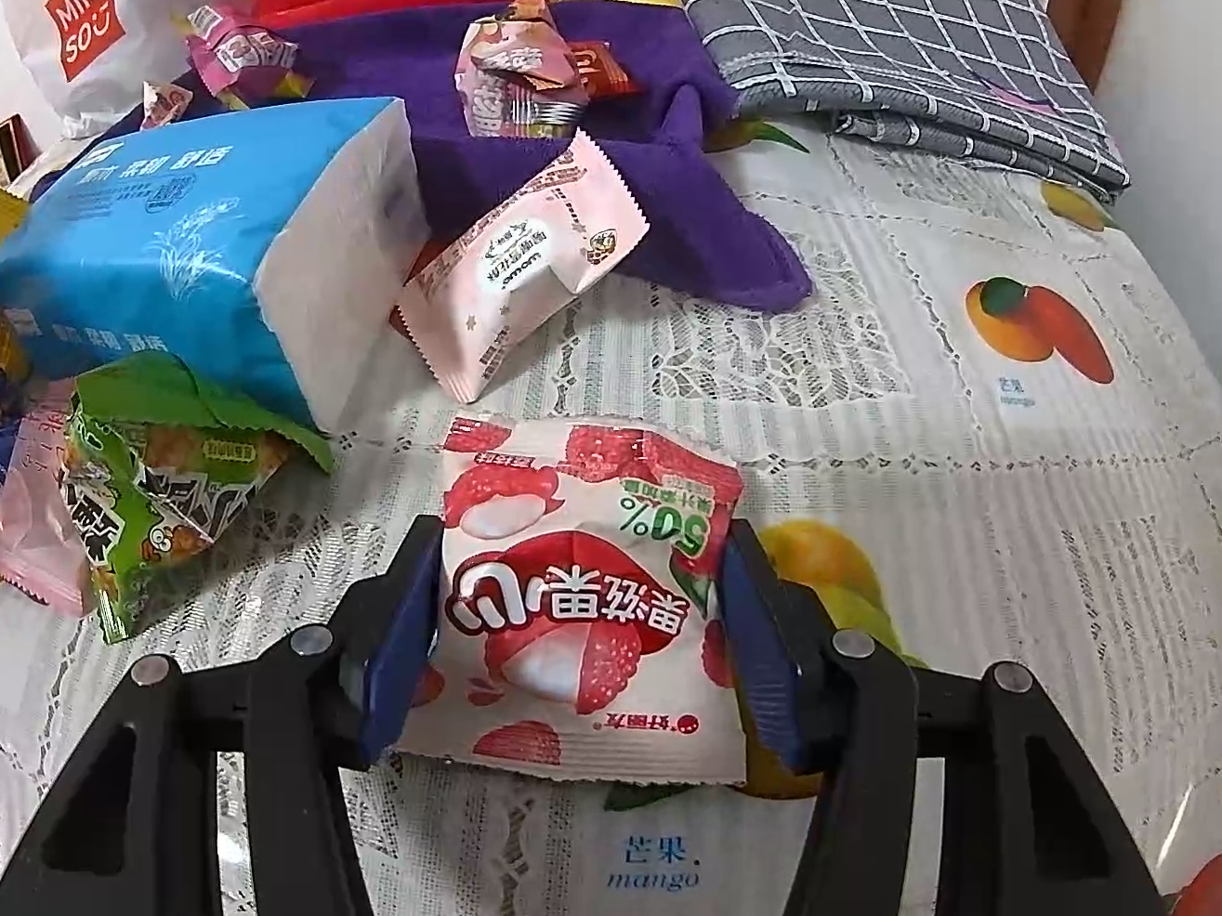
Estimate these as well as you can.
> The pink pack at pixel x=571, y=225 is fixed in place. Closer to the camera or farther from it: which way does the grey checked cloth at pixel x=922, y=41 have to go to reach it?
Closer
> Horizontal centring check: should the green snack bag at pixel x=168, y=456 move left or right, with the camera held still?
Right
> Direction in the image for moving the red-and-white lychee snack pack at pixel x=576, y=657 to the grey checked cloth at pixel x=922, y=41? Answer up or down.
Up
